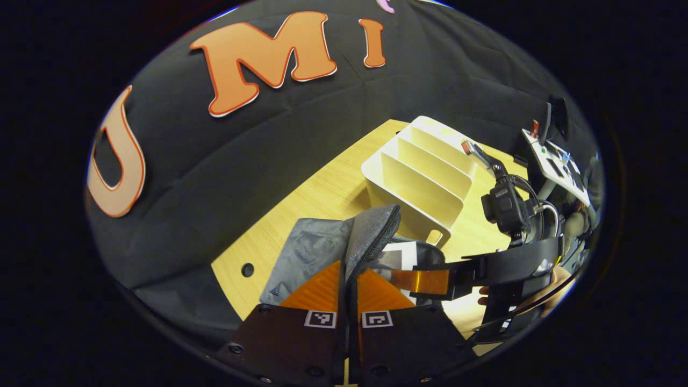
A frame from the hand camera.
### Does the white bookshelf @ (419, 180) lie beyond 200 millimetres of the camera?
yes

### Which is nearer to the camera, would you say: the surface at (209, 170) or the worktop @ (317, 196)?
the surface at (209, 170)

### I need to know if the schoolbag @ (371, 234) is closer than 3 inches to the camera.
no

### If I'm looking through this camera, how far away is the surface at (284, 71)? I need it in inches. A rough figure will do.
12 inches

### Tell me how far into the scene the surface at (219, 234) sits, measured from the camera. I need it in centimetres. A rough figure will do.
45 centimetres

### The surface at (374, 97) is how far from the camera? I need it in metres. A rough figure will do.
0.61 metres

